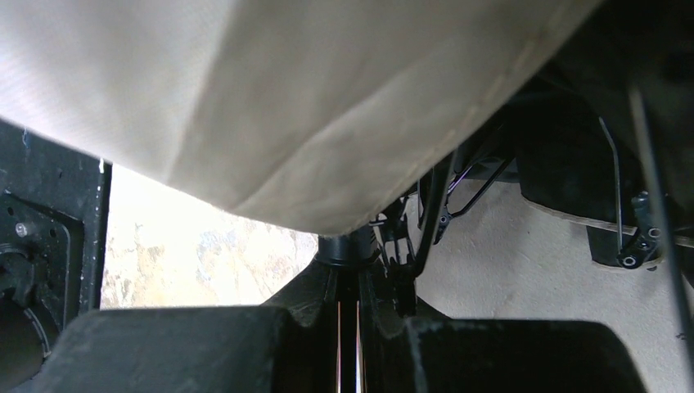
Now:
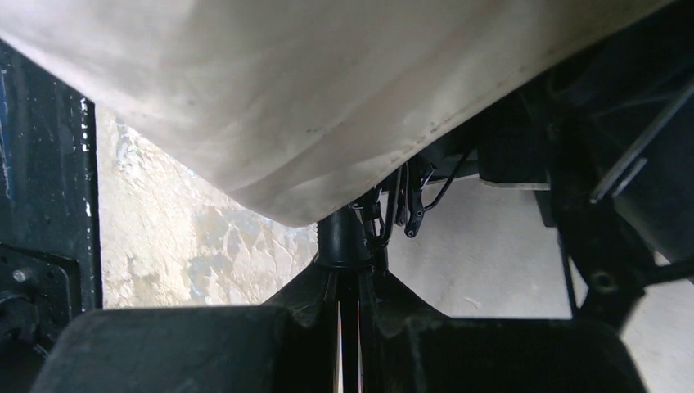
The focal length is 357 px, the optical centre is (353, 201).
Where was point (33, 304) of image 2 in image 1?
[32, 263]
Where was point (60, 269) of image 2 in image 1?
[64, 228]
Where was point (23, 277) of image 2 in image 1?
[25, 231]
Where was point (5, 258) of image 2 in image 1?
[11, 209]
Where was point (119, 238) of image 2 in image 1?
[130, 202]
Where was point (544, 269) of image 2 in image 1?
[635, 294]
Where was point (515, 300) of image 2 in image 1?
hidden
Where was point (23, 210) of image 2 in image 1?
[37, 160]
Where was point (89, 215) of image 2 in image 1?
[102, 172]
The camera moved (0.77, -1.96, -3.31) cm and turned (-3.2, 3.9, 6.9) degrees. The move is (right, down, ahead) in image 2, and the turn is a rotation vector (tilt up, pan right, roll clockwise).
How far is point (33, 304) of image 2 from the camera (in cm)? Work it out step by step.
Same point in image 1: (32, 263)
Lens distortion: small
Without the rotation = (32, 263) rotated by (3.2, -3.9, -6.9) degrees = (-1, 288)
Parallax in x = -1 - 33 = -34 px
Pixels from centre = -1 - 353 = -354 px
Depth = (focal length × move right - pixels from centre × move ahead) / parallax = (357 × 0.77 - (-354) × (-3.31)) / (-34) = (274.89 - 1171.74) / (-34) = -896.85 / (-34) = 26.4 cm
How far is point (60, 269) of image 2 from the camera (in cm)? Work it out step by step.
Same point in image 1: (64, 228)
Lens distortion: small
Without the rotation = (64, 228) rotated by (3.2, -3.9, -6.9) degrees = (28, 247)
Parallax in x = 28 - 60 = -32 px
Pixels from centre = 28 - 353 = -325 px
Depth = (focal length × move right - pixels from centre × move ahead) / parallax = (357 × 0.77 - (-325) × (-3.31)) / (-32) = (274.89 - 1075.75) / (-32) = -800.86 / (-32) = 25.0 cm
